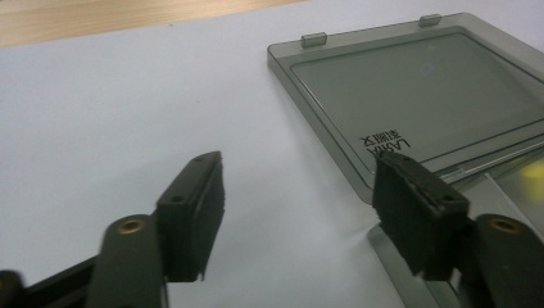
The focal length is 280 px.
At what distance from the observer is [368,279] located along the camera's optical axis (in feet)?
0.448

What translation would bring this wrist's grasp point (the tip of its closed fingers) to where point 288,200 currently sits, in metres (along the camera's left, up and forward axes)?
(0.001, -0.018, 0.039)

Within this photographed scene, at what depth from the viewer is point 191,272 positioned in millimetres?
71

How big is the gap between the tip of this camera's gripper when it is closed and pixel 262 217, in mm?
44

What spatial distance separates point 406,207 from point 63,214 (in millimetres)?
153

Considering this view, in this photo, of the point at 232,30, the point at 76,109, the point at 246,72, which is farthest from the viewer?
the point at 232,30

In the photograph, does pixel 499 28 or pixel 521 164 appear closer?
pixel 521 164

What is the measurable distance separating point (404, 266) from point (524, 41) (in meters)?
0.267

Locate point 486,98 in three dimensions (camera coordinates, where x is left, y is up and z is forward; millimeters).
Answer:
(-167, 44, 215)

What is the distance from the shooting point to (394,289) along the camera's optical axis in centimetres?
13.5

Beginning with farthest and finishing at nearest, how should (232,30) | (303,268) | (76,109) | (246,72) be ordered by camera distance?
(232,30) > (246,72) > (76,109) > (303,268)

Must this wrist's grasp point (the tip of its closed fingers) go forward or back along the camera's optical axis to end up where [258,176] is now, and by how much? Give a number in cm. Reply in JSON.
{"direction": "forward", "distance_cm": 4.5}

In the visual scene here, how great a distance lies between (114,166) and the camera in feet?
0.498

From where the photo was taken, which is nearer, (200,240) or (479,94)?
(200,240)

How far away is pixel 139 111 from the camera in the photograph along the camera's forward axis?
172 mm

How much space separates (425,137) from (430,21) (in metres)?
0.130

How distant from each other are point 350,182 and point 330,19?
15.8 centimetres

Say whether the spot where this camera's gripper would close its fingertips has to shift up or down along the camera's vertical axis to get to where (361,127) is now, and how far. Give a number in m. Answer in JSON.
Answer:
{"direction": "up", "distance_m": 0.025}

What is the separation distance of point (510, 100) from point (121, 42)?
11.73 inches

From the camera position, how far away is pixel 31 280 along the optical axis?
12.1cm

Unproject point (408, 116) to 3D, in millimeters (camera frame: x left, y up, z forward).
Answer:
(-96, 27, 195)

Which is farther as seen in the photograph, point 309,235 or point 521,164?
point 521,164

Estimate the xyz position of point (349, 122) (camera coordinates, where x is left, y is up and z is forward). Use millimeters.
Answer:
(-52, 21, 186)

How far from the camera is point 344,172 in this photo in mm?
166

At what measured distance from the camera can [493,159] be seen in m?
0.177

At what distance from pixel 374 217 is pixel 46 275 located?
16.1 cm

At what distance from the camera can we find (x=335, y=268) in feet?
0.450
